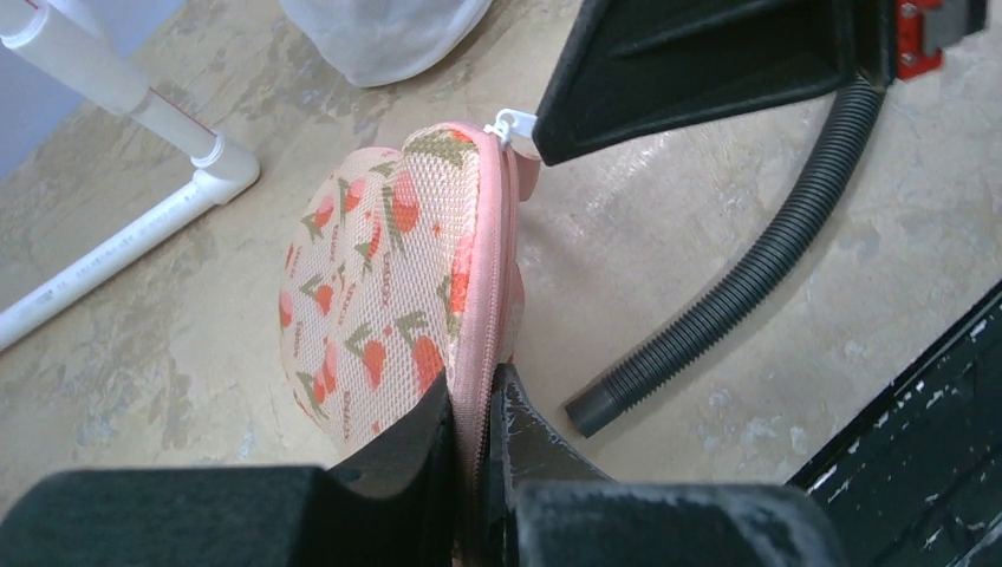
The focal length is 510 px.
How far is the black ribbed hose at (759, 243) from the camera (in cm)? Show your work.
True size ≈ 25.2 cm
Endpoints: (593, 434), (881, 105)
Apparent size = √((881 − 593)² + (434 − 105)²) = 437 px
Distance from the camera = focal length × true size ÷ apparent size = 510 × 25.2 ÷ 437 = 29.4 cm
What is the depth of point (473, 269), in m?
0.127
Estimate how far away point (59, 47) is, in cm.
28.4
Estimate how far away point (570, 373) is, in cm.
31.6
